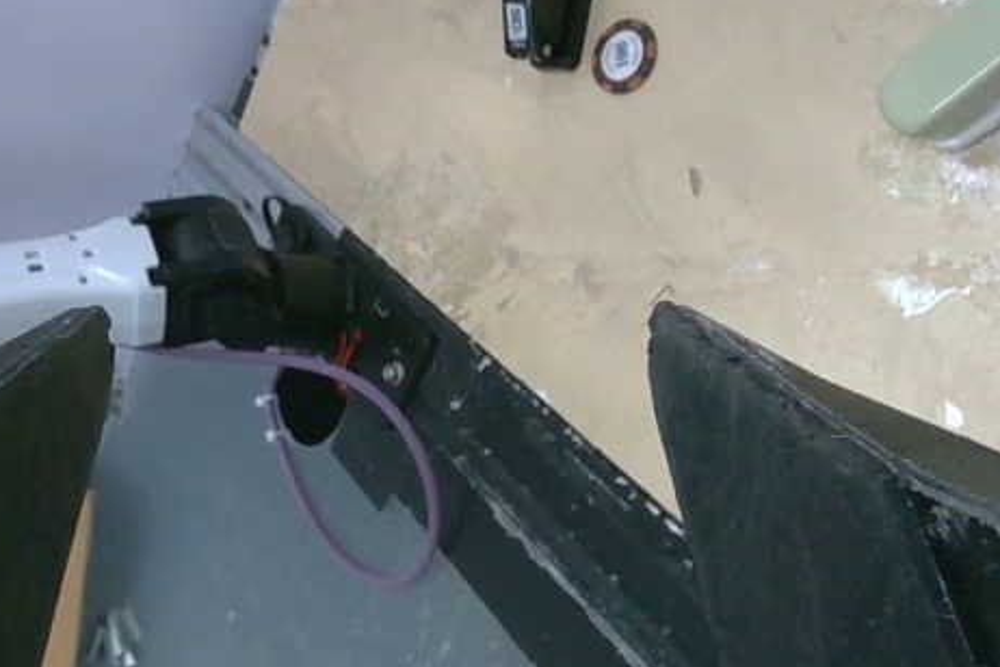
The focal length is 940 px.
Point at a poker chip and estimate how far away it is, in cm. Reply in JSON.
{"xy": [628, 42], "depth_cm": 49.1}
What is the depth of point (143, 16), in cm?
79.3
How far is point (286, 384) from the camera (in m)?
0.670
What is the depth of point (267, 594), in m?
0.664
